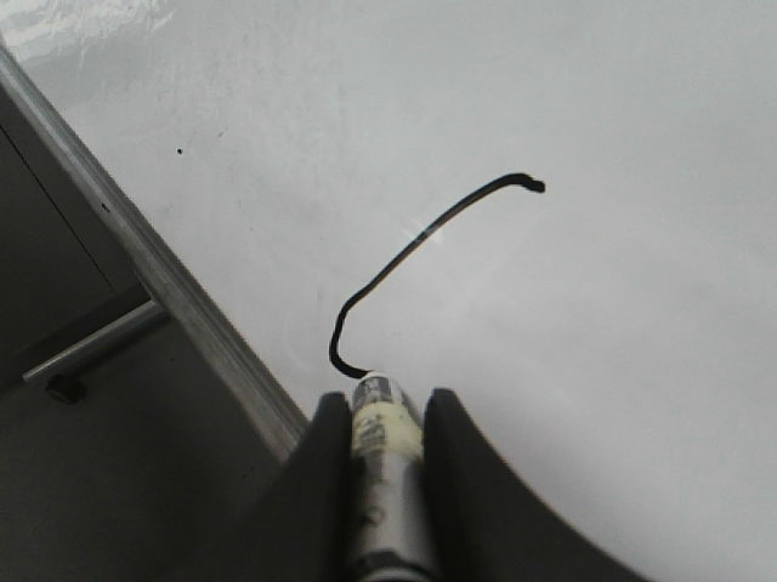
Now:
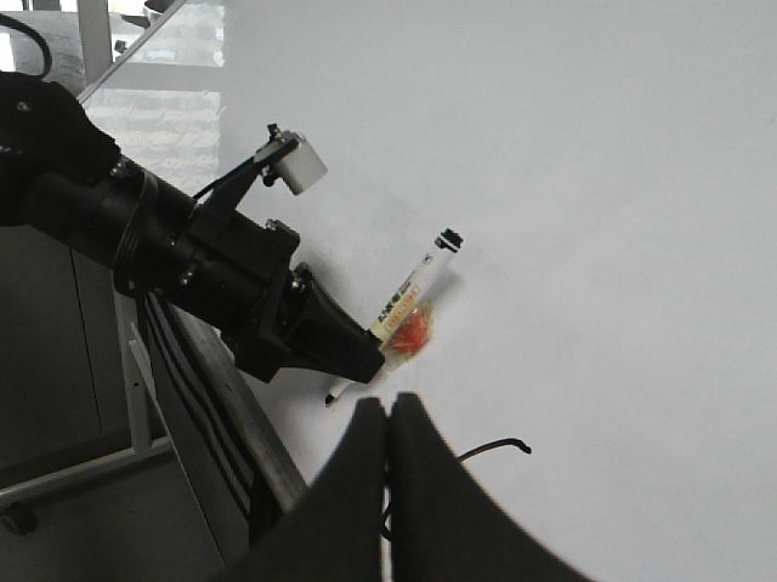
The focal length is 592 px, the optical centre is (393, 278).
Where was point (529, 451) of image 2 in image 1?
[542, 188]
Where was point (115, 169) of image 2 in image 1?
moved
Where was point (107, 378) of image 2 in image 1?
[93, 239]
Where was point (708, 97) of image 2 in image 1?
out of view
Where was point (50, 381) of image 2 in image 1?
[34, 254]
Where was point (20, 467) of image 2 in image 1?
[46, 343]
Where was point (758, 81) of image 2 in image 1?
out of view
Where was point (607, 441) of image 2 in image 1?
[682, 131]
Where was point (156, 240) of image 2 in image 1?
moved
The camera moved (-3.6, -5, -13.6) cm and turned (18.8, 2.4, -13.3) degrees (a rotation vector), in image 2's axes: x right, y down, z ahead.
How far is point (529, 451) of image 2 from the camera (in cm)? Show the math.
Match in image 1: (542, 188)
Lens distortion: small
Without the rotation = (542, 188) rotated by (-18.8, -2.4, 13.3) degrees = (512, 417)
Shift in y = 417 − 451 = -34 px
Pixels from centre = 417 − 278 = 139 px
Depth = (focal length × move down − pixels from centre × move ahead) ÷ shift = (592 × (-5) − 139 × (-13.6)) ÷ (-34) = (-2960 − (-1890.4)) ÷ (-34) = -1069.6 ÷ (-34) = 31.5 cm
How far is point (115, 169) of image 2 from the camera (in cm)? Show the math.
Match in image 1: it moved, so can't triangulate
Depth ≈ 31.4 cm
